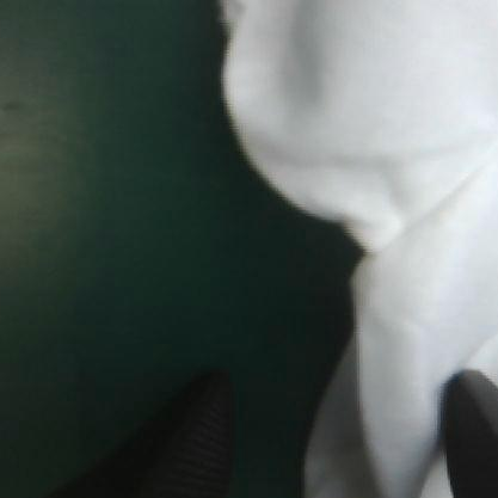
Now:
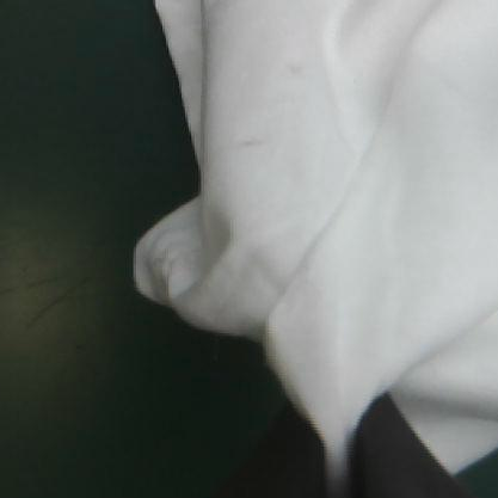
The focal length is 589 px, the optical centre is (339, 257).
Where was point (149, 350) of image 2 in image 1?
[101, 348]
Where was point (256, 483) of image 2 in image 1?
on the gripper
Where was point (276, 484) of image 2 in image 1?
on the gripper
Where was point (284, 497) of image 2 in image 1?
on the gripper
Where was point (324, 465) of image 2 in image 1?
on the gripper
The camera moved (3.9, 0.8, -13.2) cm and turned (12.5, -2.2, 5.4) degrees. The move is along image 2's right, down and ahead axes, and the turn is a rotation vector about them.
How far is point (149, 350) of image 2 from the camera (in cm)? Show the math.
Match in image 1: (101, 348)
Lens distortion: small
With the camera's turn undone = (101, 348) rotated by (-12.5, 2.2, -5.4) degrees = (129, 507)
Disparity in y = 507 - 350 = 157 px
Pixels from centre = 507 - 257 = 250 px
Depth = (focal length * move down - pixels from centre * move ahead) / disparity = (589 * 0.8 - 250 * (-13.2)) / 157 = (471.2 - (-3300)) / 157 = 3771.2 / 157 = 24.0 cm
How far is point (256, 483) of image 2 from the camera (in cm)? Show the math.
Match in image 1: it moves with the camera, so can't triangulate
Depth ≈ 7.7 cm
